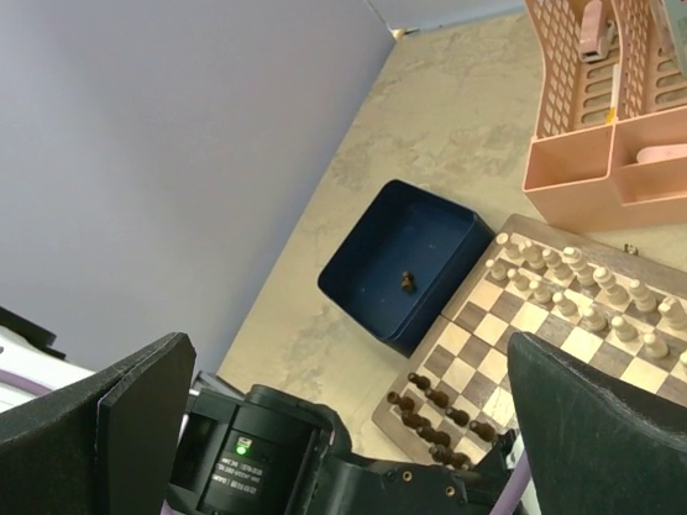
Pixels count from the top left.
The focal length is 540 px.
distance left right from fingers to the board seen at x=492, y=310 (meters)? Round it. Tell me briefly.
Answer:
0.15 m right to line up with the board.
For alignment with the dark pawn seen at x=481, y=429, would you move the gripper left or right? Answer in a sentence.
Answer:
For the dark pawn seen at x=481, y=429, it's right.
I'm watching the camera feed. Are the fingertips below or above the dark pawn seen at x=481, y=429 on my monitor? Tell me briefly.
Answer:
The fingertips appear above the dark pawn seen at x=481, y=429 in the photo.
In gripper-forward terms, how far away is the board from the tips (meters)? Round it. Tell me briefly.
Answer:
About 0.26 m, forward only.
